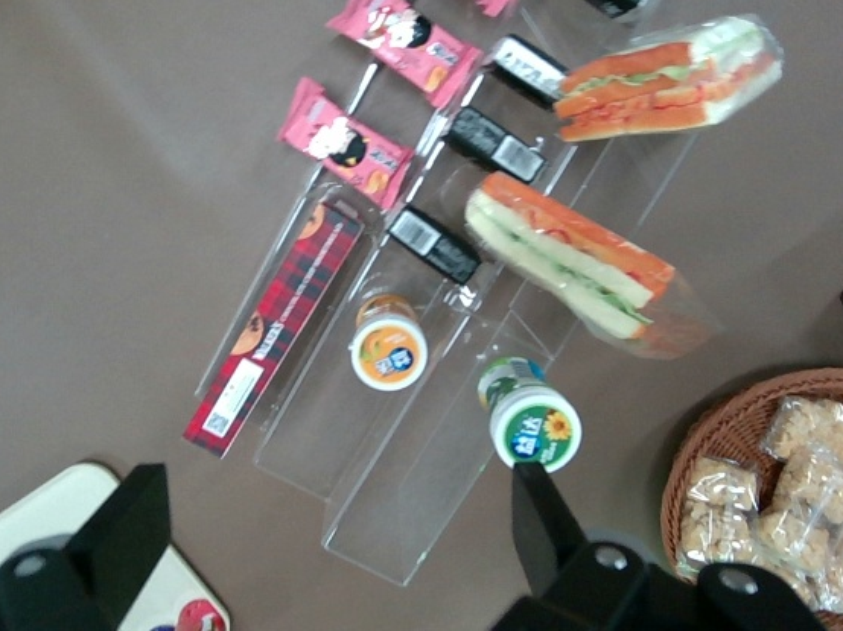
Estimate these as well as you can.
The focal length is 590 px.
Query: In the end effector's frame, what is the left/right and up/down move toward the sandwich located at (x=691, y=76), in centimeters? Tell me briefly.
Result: Shift 17.3 centimeters right and 13.4 centimeters up.
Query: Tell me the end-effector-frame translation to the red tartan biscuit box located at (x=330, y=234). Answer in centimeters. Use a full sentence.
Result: The gripper should go 3.3 centimeters left, 3.8 centimeters up and 31.8 centimeters forward.
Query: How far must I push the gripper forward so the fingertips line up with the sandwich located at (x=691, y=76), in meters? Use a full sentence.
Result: Counting only the direction the gripper points, the sandwich located at (x=691, y=76) is ahead of the jaw tips by 0.174 meters.
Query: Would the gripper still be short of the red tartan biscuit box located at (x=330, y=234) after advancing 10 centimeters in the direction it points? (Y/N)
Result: Y
